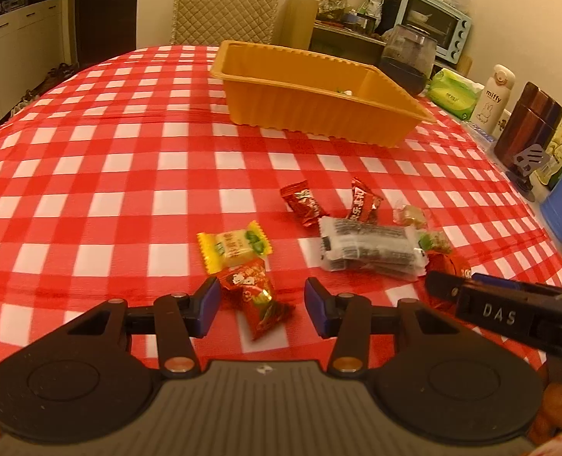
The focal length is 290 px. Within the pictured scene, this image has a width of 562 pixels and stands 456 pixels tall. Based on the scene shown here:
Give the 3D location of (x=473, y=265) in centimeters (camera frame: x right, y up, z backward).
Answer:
(19.7, -4.1, -24.2)

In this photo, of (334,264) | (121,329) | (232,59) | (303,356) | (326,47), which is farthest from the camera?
(326,47)

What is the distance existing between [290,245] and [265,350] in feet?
0.276

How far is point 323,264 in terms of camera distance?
20.5 cm

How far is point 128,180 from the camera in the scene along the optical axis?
0.225 m

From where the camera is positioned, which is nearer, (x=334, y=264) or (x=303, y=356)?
(x=303, y=356)

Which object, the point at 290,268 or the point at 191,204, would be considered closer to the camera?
the point at 290,268

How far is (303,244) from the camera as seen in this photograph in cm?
21.9

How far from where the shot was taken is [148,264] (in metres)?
0.179

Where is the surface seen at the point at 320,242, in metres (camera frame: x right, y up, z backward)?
(0.031, -0.011, -0.224)

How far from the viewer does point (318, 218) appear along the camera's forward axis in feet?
0.730

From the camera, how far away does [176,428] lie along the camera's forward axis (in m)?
0.041

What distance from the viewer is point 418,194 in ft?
0.991

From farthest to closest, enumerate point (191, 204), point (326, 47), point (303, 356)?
point (326, 47)
point (191, 204)
point (303, 356)

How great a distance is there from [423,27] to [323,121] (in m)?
1.267

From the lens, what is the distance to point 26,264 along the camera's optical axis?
5.81 inches

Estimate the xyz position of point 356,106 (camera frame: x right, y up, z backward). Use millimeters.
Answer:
(85, 133, -290)

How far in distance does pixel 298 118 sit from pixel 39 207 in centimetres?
28.3

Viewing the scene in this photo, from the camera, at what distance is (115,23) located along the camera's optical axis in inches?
77.42

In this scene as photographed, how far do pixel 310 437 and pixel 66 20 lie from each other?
3.375 metres

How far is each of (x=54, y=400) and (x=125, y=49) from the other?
3.259 meters

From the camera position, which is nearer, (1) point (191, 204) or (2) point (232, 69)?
(1) point (191, 204)

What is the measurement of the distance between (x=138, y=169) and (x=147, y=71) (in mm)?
281
